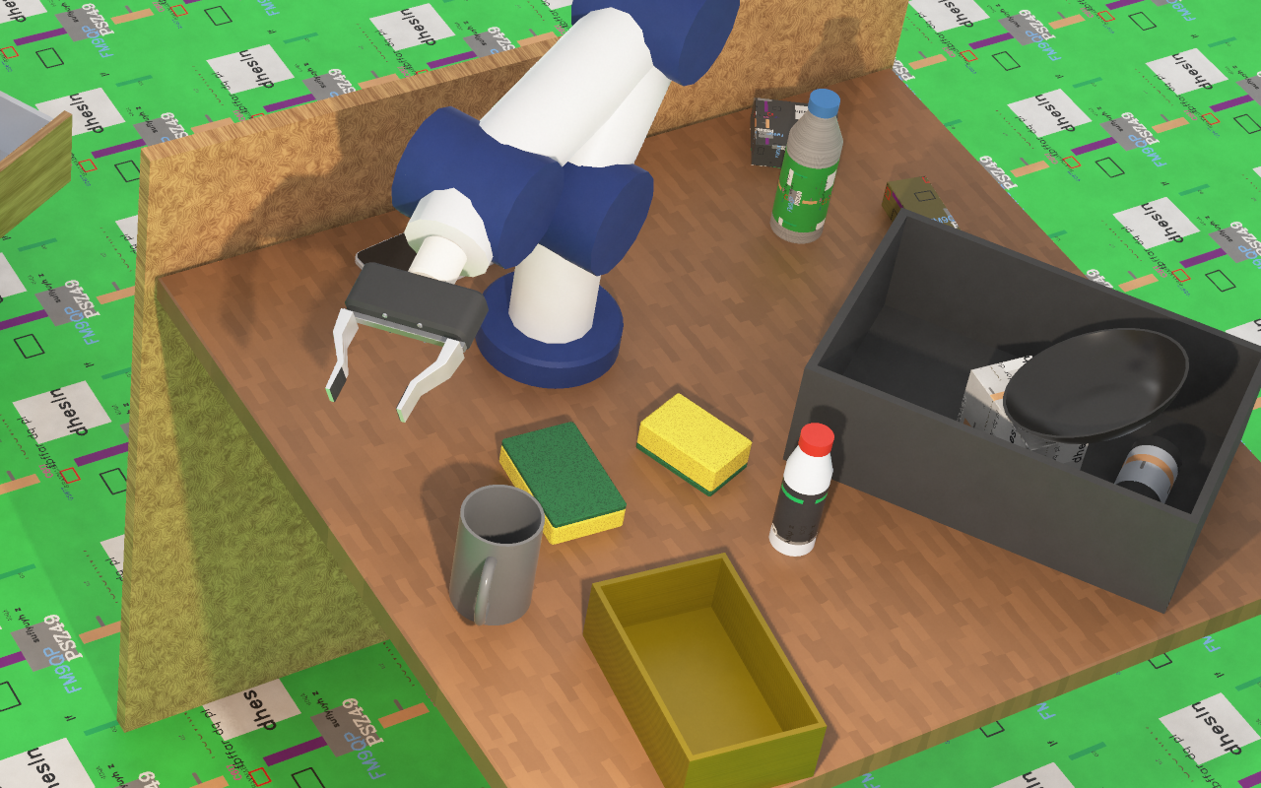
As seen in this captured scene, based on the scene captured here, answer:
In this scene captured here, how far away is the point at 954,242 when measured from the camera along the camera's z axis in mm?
3190

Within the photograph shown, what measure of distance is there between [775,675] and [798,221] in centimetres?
61.6

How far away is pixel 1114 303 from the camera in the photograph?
3.156m

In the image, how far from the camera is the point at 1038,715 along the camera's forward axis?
3837 mm

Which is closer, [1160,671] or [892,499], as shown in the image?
[892,499]

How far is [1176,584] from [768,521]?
1.239ft

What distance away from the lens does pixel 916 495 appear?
120.57 inches

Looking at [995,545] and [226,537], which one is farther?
[226,537]

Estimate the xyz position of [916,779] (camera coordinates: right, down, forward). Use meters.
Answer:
(0.323, 0.435, 3.743)

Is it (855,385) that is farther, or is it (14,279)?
(14,279)

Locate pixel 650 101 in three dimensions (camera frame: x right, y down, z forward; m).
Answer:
(0.018, -0.264, 3.002)

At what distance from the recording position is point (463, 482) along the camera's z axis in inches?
119.16

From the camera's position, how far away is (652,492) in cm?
305.0

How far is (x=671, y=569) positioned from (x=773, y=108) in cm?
70.8

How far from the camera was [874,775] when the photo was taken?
3739mm

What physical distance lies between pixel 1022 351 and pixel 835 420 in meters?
0.282

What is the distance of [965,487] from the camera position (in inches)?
119.31
